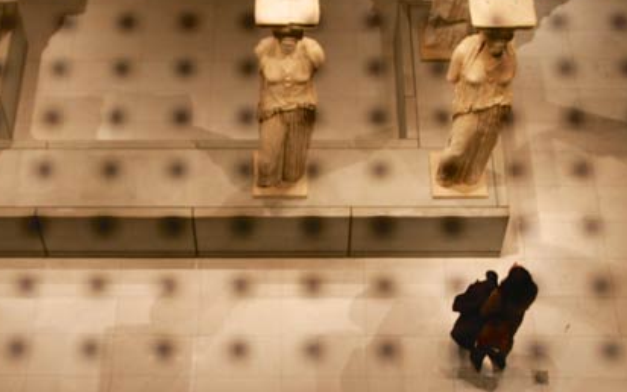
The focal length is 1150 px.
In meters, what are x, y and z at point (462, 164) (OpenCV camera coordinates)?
(1.18, -0.25, 9.19)

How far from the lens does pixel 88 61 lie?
1069 centimetres

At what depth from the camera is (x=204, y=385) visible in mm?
9053

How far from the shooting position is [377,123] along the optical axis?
1035 centimetres

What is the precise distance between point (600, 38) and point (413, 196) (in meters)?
2.84

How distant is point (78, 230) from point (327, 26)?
3188mm

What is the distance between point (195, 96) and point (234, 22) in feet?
3.08

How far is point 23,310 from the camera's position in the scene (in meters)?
9.36

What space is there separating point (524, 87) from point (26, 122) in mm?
4548

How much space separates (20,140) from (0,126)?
12.7 inches

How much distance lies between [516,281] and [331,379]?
5.93 ft

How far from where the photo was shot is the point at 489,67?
8.33 metres

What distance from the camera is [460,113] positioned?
8667mm

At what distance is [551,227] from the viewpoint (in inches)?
389

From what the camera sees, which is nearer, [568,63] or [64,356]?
[64,356]

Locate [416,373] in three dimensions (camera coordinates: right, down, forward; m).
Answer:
(0.81, 1.40, 9.14)

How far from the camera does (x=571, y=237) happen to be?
9.84 meters

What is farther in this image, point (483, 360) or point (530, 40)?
point (530, 40)

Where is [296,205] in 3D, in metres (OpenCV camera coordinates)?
(-0.14, 0.08, 9.35)

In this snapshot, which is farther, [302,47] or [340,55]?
[340,55]

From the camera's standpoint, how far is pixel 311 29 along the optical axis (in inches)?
428
